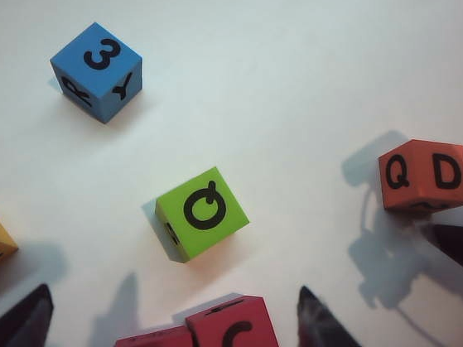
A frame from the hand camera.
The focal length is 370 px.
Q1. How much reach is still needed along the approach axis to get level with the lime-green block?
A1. approximately 151 mm

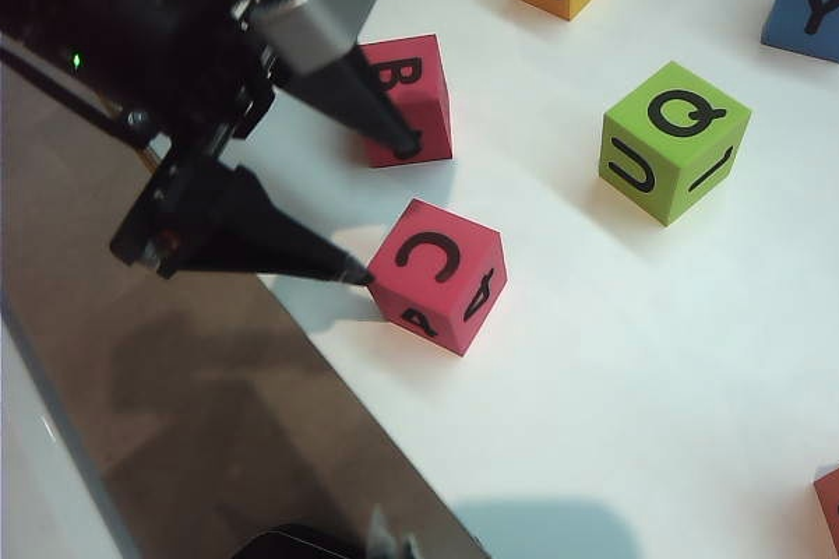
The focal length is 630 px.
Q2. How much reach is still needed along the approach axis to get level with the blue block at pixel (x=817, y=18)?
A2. approximately 340 mm

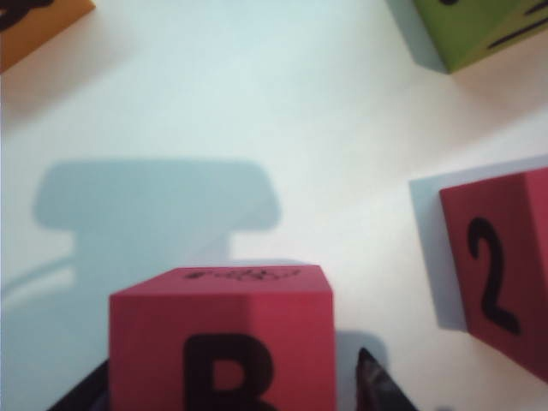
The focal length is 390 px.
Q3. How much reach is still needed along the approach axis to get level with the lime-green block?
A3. approximately 60 mm

